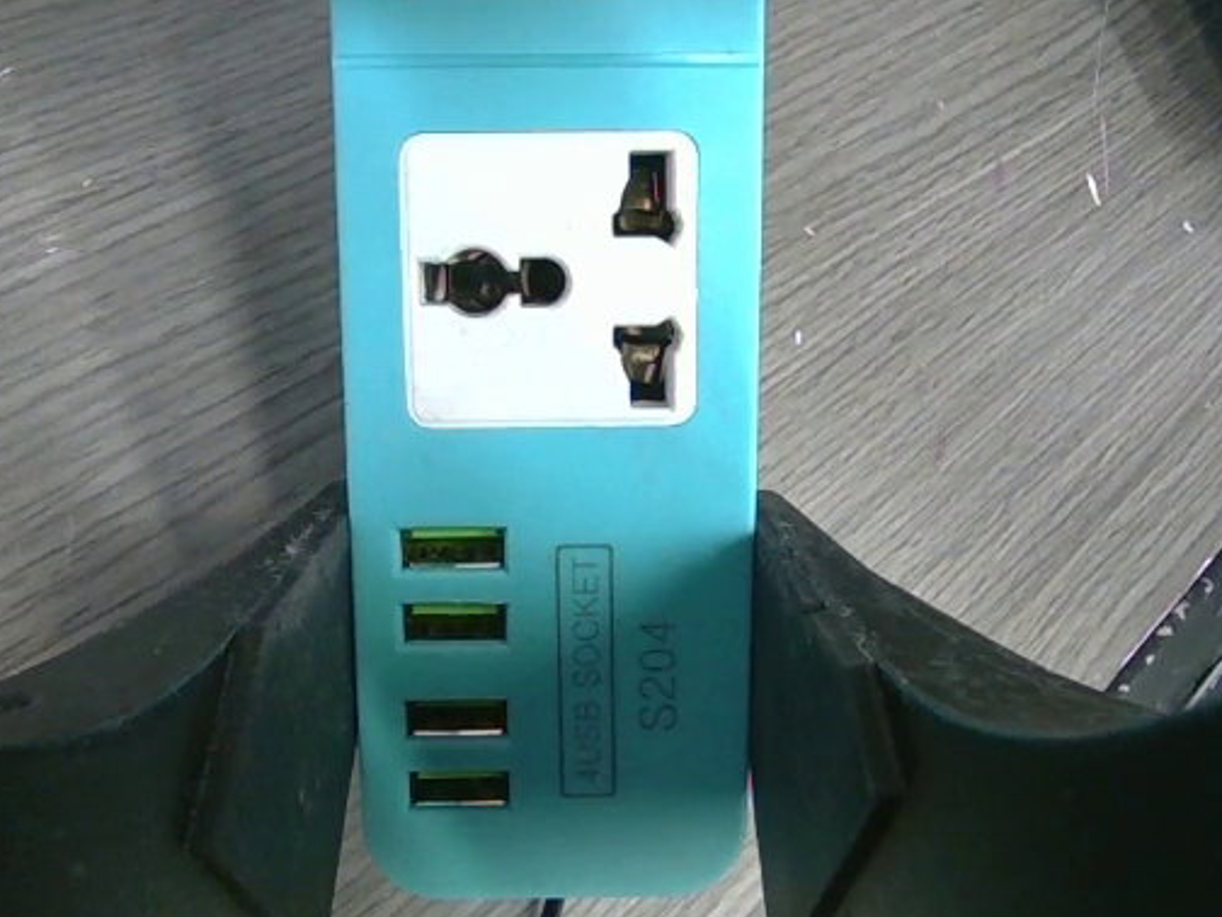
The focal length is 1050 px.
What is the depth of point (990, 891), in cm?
6.1
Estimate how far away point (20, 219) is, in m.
0.148
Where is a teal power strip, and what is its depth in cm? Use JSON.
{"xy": [546, 57], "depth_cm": 11.7}
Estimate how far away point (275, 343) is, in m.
0.162
